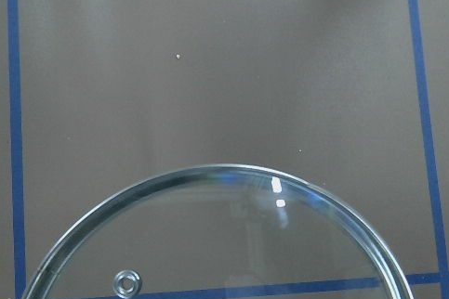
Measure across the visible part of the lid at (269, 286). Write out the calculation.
True size ~ 18.3 cm
Edge pixels: (29, 286), (407, 286)
Apparent size = 407 - 29 = 378 px
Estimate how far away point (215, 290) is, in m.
0.397
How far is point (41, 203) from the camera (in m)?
0.400
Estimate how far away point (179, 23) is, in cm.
42.0
